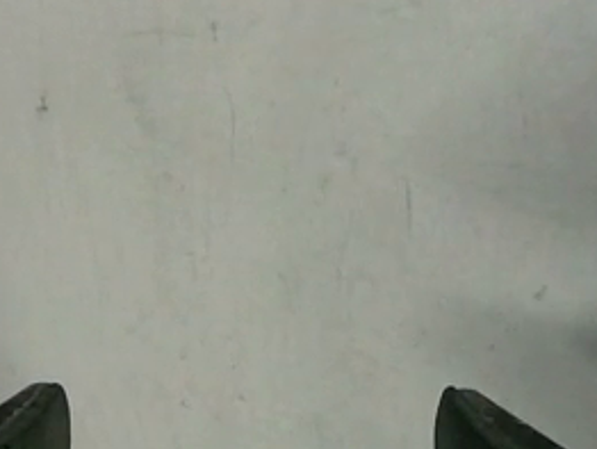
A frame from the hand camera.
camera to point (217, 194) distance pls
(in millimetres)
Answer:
252 millimetres.
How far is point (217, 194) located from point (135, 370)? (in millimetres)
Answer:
109 millimetres.
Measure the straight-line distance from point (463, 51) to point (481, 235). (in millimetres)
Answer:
34 millimetres.
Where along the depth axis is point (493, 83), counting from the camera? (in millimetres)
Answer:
163 millimetres.
